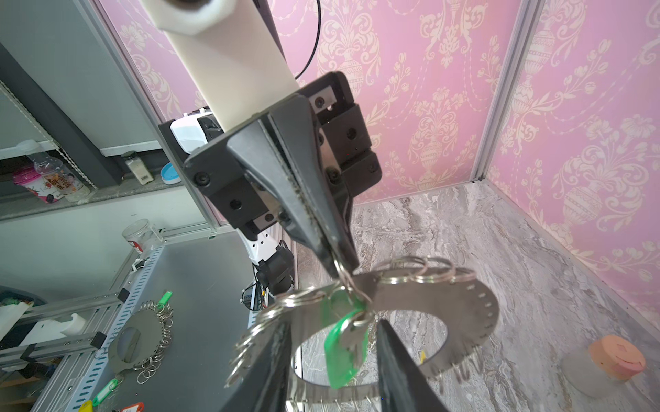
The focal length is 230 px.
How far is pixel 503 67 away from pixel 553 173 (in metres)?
0.323

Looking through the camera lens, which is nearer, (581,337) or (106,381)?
(581,337)

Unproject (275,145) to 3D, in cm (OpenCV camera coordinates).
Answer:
(-2.5, -2.3, 10.2)

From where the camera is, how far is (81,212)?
0.826 m

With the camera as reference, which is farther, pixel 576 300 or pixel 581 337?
pixel 576 300

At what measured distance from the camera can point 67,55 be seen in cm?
63.0

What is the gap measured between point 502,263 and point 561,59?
1.638 feet

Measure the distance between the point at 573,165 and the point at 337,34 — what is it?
672 millimetres

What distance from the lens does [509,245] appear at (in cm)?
64.9

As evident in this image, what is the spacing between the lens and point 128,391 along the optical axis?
1.638 feet

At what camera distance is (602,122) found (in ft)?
1.681

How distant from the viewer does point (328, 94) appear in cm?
13.8

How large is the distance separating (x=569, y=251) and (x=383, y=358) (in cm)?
82.5

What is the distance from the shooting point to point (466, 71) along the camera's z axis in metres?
0.688

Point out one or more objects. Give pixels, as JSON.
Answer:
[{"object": "green key", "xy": [344, 353]}, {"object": "grey metal disc", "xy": [464, 310]}]

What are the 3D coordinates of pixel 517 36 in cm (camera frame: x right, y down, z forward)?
(51.3, -42.6, 64.0)

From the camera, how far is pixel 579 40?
0.530 meters

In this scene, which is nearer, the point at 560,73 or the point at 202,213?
the point at 560,73
